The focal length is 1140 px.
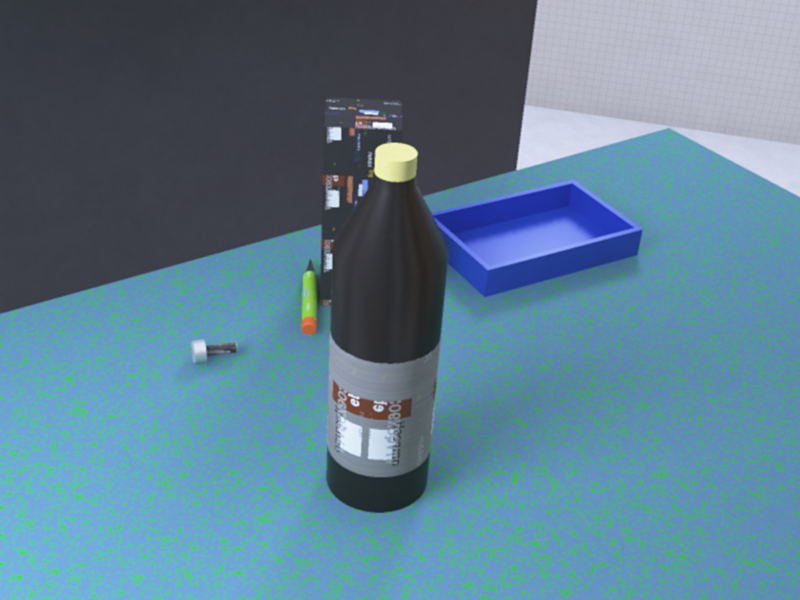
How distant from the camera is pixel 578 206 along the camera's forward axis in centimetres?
139.6

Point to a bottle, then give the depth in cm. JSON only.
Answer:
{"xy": [385, 340], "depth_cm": 85.3}

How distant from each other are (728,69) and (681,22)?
0.212 meters

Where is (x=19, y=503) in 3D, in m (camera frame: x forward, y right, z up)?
(0.936, -0.313, -0.167)

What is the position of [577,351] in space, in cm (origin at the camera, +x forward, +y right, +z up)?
(116.0, 18.1, -5.2)

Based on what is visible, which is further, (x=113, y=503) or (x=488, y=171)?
(x=488, y=171)

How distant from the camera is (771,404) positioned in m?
1.104

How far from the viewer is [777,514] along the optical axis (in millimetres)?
976

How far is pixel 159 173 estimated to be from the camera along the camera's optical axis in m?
1.566

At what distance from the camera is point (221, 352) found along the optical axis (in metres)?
1.108

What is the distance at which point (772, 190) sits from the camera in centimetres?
148.7

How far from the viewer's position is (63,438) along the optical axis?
3.298 ft

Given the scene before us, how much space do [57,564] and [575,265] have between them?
0.658m

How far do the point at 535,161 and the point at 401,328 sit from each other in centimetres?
262.9

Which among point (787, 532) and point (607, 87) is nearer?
point (787, 532)

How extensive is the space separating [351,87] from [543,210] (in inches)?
16.98

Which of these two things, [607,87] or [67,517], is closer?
[67,517]

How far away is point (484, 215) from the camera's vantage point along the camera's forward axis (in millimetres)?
1349

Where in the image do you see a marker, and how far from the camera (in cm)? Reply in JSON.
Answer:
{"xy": [309, 301], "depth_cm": 118.1}
